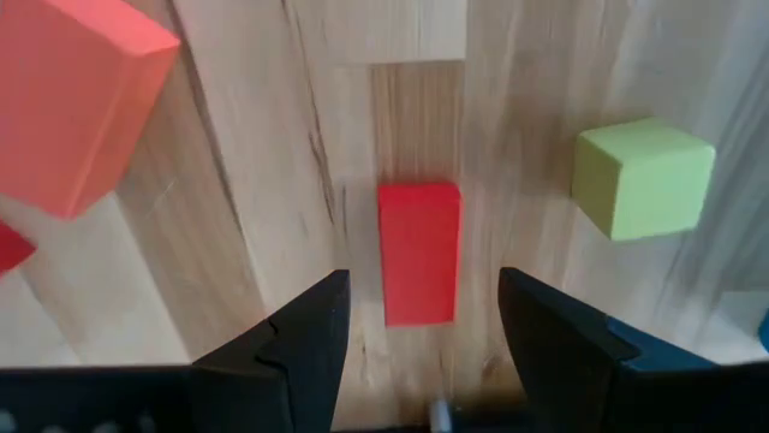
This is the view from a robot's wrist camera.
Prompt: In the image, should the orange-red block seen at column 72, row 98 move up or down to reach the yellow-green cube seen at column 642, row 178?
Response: down

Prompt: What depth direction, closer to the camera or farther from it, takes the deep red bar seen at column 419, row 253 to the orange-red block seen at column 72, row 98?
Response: closer

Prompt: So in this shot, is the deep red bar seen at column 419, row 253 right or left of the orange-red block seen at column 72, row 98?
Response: right

